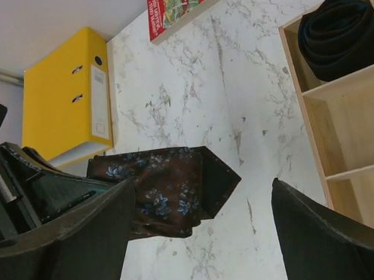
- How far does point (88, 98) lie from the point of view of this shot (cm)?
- Approximately 69.7 cm
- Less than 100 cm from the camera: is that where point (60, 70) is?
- Yes
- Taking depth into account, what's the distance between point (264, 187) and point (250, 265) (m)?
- Approximately 0.119 m
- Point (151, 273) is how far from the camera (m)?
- Approximately 0.566 m
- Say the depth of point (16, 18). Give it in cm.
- Approximately 72.4 cm
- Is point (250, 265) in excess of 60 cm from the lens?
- No
